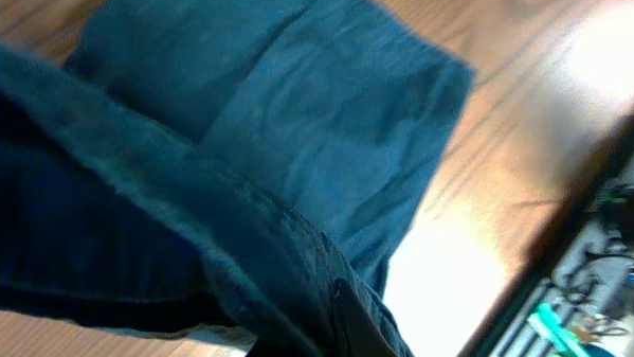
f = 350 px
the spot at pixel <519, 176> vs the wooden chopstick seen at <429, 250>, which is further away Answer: I don't see any wooden chopstick in this image.
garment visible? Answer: Yes.
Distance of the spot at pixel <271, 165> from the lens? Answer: That's 26.1 cm.
